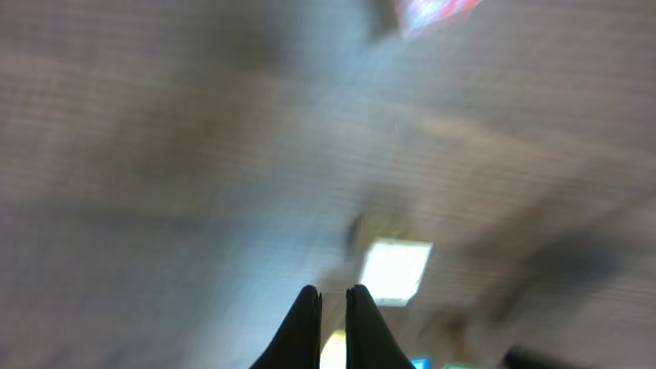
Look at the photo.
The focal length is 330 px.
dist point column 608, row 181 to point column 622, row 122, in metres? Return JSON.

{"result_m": 0.036}

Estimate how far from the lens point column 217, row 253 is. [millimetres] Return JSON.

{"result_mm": 181}

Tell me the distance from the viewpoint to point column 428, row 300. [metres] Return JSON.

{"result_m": 0.212}

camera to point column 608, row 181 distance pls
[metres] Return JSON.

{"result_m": 0.203}

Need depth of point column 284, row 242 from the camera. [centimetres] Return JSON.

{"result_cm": 18.4}

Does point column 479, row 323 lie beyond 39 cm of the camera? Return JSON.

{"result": false}

